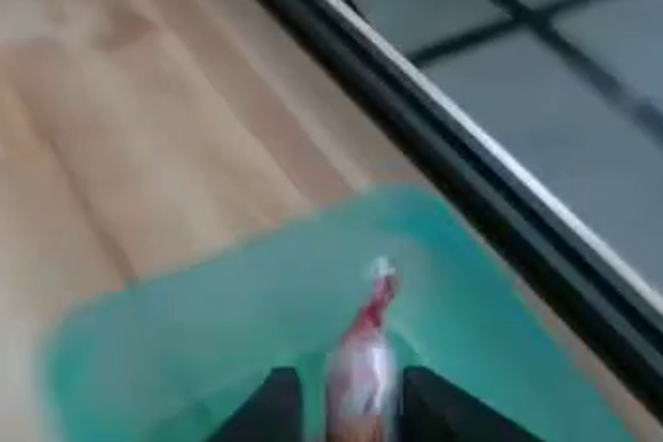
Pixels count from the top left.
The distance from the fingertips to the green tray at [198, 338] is 4.2 in.
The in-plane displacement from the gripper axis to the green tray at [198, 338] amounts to 1.8 in to the left and 1.2 in down.
